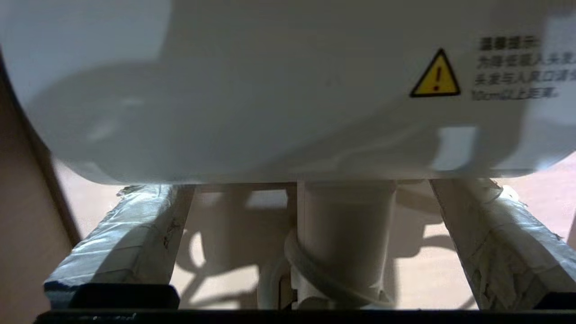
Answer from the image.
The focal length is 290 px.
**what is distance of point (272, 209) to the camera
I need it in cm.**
~13.2 cm

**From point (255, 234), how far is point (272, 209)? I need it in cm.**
~1.6 cm

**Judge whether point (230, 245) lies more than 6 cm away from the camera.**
Yes

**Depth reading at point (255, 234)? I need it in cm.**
~13.6 cm

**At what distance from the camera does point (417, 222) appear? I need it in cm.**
~14.0 cm

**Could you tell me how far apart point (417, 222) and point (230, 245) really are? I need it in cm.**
~9.1 cm

